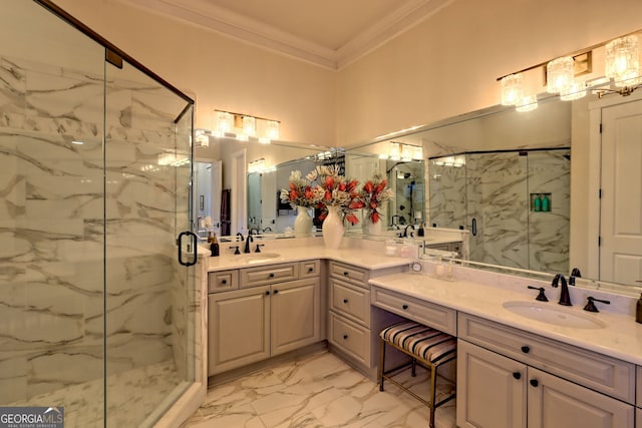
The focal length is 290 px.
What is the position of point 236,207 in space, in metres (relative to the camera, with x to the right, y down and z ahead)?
(-0.81, -0.06, 2.83)

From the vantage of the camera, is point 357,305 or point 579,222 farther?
point 357,305

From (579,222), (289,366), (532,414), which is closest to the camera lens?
(532,414)

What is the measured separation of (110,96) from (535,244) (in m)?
3.11

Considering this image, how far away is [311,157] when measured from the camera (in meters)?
3.32

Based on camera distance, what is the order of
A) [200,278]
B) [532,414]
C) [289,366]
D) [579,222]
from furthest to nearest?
[289,366]
[200,278]
[579,222]
[532,414]

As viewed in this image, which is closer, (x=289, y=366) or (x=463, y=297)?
(x=463, y=297)

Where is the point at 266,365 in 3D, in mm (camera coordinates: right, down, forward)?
(-454, 1259, 2451)

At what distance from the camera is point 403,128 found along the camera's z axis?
8.93 ft

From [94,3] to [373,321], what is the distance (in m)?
3.17

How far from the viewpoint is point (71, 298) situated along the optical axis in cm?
210

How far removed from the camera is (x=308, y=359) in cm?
260

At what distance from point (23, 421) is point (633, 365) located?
2925mm

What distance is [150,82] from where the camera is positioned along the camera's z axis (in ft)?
7.43

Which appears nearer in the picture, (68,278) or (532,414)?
(532,414)

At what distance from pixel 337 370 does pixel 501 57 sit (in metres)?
2.64

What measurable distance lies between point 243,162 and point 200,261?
1204 millimetres

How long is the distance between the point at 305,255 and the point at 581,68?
2.27 m

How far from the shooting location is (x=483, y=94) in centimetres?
212

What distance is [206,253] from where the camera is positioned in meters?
2.04

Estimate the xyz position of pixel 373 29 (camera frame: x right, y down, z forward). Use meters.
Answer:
(0.51, -1.79, 2.85)

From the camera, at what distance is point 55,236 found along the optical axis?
6.72 feet

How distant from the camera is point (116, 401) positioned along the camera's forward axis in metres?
1.87
